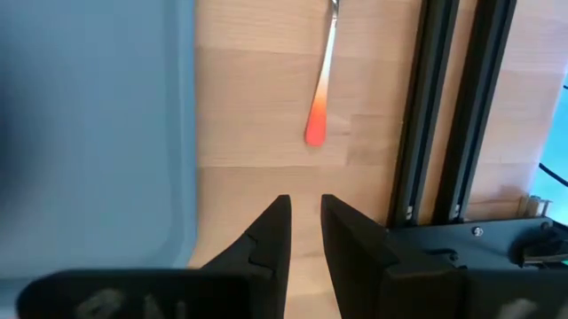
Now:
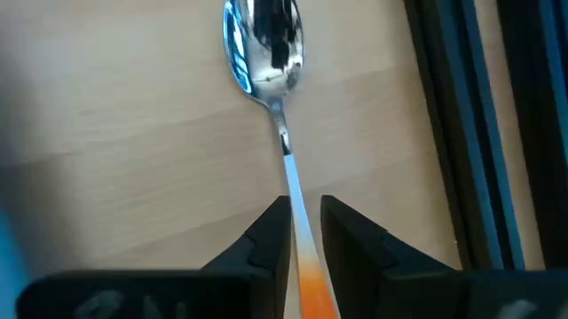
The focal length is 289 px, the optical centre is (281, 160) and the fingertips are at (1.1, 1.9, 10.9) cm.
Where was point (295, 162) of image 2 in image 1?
[334, 36]
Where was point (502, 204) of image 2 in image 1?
[432, 111]
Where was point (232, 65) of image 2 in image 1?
out of view
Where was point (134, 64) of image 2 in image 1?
out of view
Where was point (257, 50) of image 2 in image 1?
out of view
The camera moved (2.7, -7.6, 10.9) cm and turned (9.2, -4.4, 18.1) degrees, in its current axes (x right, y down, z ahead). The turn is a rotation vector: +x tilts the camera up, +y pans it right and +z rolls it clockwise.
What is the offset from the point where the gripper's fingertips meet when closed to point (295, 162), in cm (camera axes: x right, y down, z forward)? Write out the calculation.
Same point in image 1: (334, 36)
Lens distortion: small
With the camera's turn undone = (334, 36) rotated by (-9.2, 4.4, -18.1) degrees = (321, 73)
Shift in y = 73 - 162 = -89 px
Pixels from centre = 73 - 160 = -87 px
Depth = (focal length * move down - pixels from centre * move ahead) / shift = (289 * (-7.6) - (-87) * 10.9) / (-89) = (-2196.4 - (-948.3)) / (-89) = -1248.1 / (-89) = 14.0 cm
Right of the camera = (x - centre x) * depth / focal length = (295 - 281) * 14.0 / 289 = 0.7 cm
Down from the camera = (y - centre y) * depth / focal length = (162 - 160) * 14.0 / 289 = 0.1 cm
From the fingertips = (right, down, depth) - fingertips = (0.7, 0.1, 14.0) - (1.1, 1.9, 10.9) = (-0.4, -1.8, 3.1) cm
Between the fingers? no
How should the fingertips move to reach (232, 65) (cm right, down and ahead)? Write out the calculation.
Same point in image 1: out of view, so can't triangulate
Depth by eye: about 12.1 cm
Right of the camera = (x - centre x) * depth / focal length = (232 - 281) * 12.1 / 289 = -2.1 cm
Down from the camera = (y - centre y) * depth / focal length = (65 - 160) * 12.1 / 289 = -4.0 cm
From the fingertips = (right, down, depth) - fingertips = (-2.1, -4.0, 12.1) - (1.1, 1.9, 10.9) = (-3.2, -5.9, 1.2) cm
Between the fingers? no
